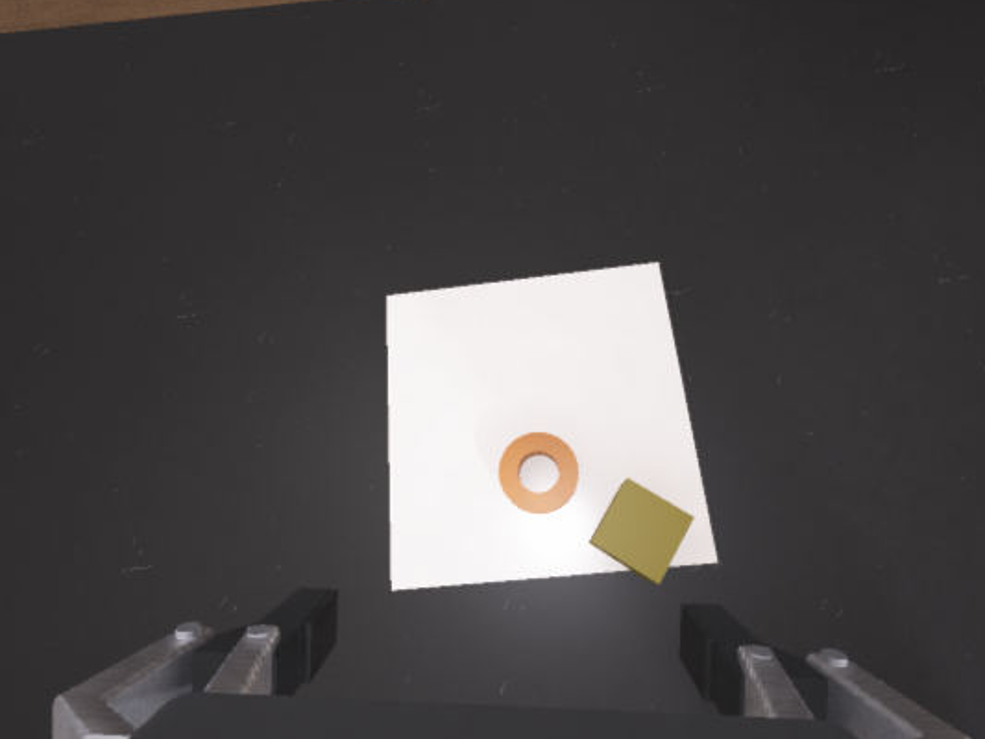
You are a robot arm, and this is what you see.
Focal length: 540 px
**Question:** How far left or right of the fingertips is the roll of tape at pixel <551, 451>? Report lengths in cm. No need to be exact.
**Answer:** 3 cm to the right.

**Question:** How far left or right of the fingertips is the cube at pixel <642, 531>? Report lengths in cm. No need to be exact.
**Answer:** 9 cm to the right.

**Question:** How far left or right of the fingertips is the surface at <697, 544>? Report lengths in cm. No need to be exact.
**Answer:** 14 cm to the right.

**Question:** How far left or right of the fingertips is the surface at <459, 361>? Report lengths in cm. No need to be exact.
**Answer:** 5 cm to the left.

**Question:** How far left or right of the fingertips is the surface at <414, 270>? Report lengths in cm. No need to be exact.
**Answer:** 9 cm to the left.

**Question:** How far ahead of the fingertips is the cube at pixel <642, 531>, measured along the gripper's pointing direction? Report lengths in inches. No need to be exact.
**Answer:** About 9 in.

